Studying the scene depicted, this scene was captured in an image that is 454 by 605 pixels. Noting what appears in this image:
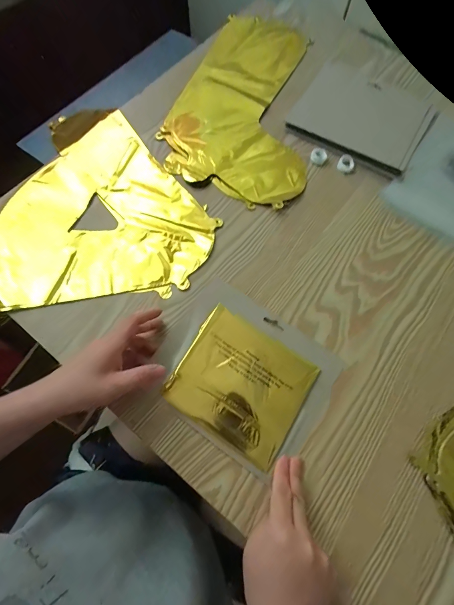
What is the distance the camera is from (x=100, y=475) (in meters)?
0.428

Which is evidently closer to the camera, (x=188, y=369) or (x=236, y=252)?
(x=188, y=369)

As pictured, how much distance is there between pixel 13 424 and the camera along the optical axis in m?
0.261

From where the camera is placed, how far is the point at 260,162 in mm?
485

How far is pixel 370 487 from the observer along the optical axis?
0.322 metres

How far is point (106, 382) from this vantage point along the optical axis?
282mm

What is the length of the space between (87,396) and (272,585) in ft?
0.727

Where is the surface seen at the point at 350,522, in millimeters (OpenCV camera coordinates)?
(125, 222, 309)

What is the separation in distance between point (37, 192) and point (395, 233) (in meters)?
0.524

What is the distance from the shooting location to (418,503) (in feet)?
1.035

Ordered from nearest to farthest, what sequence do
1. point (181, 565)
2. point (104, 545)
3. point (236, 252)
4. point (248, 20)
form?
point (104, 545)
point (181, 565)
point (236, 252)
point (248, 20)

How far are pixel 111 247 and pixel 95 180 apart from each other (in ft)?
0.384

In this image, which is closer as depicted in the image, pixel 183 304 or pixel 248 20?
pixel 183 304

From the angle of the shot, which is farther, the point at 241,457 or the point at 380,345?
the point at 380,345

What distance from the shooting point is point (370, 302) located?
0.400 metres

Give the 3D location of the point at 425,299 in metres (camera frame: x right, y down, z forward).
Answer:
(0.264, -0.005, 0.406)

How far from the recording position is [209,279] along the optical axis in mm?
405

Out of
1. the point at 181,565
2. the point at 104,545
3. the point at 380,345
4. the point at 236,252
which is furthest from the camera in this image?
the point at 236,252

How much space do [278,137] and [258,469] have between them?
0.490 m

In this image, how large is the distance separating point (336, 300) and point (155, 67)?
645 millimetres

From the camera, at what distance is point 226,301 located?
0.390 meters

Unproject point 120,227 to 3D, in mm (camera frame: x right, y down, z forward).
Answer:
(-151, -106, 432)

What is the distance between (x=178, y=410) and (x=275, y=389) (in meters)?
0.113
